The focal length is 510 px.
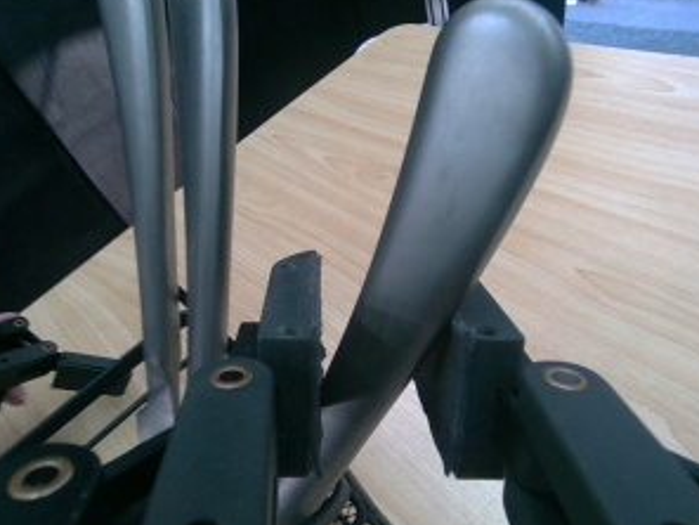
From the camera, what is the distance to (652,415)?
8.86 inches

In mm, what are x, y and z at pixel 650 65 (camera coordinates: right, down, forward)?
(219, -144, 385)

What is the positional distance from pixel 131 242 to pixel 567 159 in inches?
13.40

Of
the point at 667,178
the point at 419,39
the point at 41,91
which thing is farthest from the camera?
the point at 41,91

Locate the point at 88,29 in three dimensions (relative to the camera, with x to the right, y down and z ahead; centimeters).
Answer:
(-51.5, -45.9, 98.2)

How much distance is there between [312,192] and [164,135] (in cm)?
28.6

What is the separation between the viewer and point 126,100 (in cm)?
10.8

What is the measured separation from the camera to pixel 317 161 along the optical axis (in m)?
0.423

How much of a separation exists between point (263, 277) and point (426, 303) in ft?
0.930

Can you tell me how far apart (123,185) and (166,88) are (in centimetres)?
116.1

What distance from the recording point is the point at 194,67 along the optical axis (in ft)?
0.286

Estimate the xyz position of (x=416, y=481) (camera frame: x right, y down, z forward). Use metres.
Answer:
(0.030, 0.099, 0.232)

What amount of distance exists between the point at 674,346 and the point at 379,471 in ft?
0.485

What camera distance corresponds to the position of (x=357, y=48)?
145.9 centimetres

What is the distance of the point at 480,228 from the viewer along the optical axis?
0.222 feet

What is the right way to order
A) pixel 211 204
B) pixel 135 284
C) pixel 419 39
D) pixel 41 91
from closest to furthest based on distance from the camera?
1. pixel 211 204
2. pixel 135 284
3. pixel 419 39
4. pixel 41 91

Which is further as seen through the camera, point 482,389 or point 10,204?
point 10,204

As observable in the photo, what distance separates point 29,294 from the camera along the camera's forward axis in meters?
1.092

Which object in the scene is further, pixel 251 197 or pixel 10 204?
pixel 10 204

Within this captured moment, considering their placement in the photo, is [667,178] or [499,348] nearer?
[499,348]

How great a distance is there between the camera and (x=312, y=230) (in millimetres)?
368

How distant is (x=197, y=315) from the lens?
93 millimetres

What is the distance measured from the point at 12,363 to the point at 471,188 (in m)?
0.270
